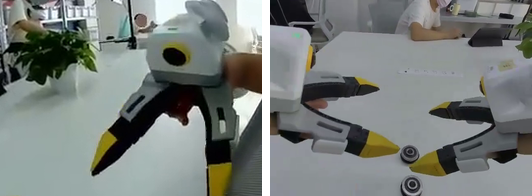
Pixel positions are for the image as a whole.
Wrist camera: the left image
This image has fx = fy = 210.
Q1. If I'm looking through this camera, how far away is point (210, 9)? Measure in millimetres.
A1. Estimated at 172 millimetres.

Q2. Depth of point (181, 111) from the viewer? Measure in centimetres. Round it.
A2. The camera is 25 centimetres from point (181, 111).

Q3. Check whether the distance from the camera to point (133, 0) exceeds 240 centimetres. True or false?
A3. True

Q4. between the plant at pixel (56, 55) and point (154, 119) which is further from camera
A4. The plant at pixel (56, 55) is farther.

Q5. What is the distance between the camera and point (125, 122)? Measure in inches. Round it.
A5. Looks like 9 inches.

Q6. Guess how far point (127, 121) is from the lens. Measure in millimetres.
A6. I'd estimate 223 millimetres.

